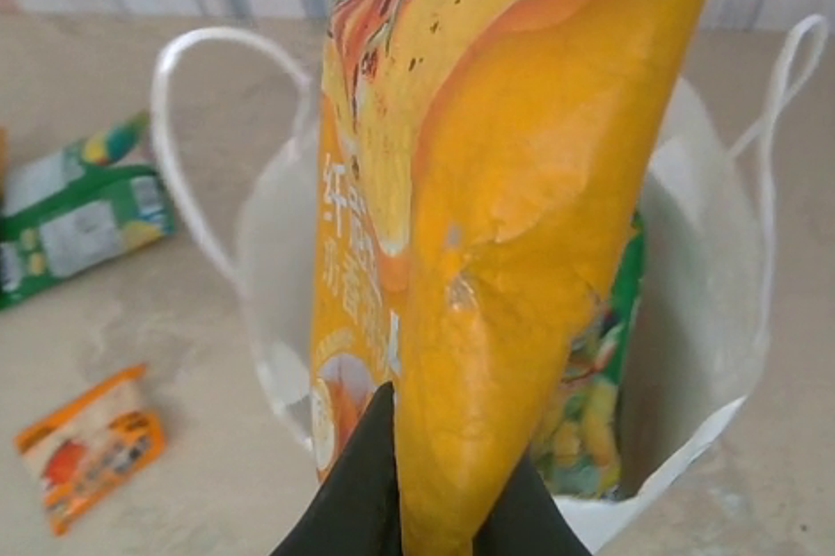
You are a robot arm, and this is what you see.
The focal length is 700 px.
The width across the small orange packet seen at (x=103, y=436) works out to 87 mm.
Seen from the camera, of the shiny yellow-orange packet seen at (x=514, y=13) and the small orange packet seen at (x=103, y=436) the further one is the small orange packet.
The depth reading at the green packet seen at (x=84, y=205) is 576 mm.
